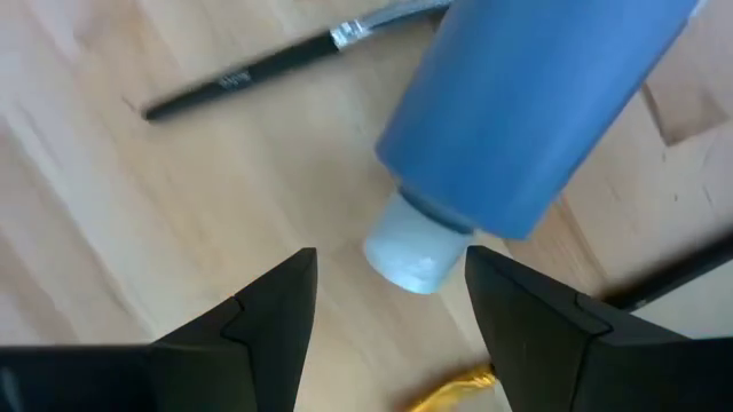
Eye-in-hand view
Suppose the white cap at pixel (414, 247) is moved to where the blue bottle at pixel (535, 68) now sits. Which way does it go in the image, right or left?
Right

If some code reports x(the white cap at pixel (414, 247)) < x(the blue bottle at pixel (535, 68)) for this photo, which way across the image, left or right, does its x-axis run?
Right

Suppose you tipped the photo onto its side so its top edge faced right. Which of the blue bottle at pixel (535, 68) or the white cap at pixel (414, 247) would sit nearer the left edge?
The white cap

